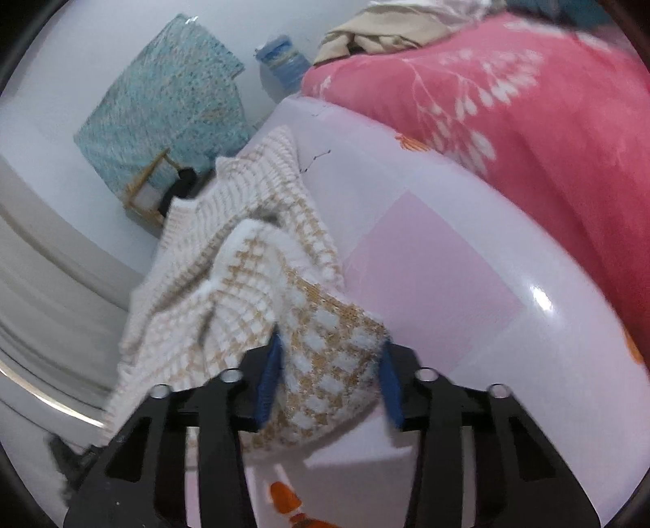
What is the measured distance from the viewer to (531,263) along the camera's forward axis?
9.4 cm

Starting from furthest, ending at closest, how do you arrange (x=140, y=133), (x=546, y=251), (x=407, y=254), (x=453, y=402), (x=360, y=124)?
(x=140, y=133)
(x=360, y=124)
(x=407, y=254)
(x=546, y=251)
(x=453, y=402)

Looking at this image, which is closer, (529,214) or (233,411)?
(233,411)

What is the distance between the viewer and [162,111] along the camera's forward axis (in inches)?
44.65

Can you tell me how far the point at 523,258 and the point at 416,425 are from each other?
0.309 feet

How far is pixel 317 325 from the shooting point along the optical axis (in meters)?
0.105

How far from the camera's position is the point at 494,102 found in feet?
0.405

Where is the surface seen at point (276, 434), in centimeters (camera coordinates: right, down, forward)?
(-2.7, 8.3, 10.3)

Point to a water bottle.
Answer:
[284, 56]

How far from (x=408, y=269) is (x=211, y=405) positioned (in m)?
0.115

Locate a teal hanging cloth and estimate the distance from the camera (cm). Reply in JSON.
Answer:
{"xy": [162, 113], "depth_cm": 114.5}

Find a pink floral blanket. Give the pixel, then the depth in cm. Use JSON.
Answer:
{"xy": [508, 102], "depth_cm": 11.4}

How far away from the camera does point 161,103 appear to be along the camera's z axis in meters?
1.096

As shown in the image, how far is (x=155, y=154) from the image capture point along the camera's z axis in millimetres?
1297

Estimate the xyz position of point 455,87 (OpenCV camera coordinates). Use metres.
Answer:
(0.107, -0.154, 0.155)

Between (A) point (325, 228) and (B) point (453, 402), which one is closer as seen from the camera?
(B) point (453, 402)

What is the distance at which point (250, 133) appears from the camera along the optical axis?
1489mm

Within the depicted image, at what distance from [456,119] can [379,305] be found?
0.155m

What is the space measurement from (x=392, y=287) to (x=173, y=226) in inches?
16.39

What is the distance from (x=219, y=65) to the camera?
1.089 meters
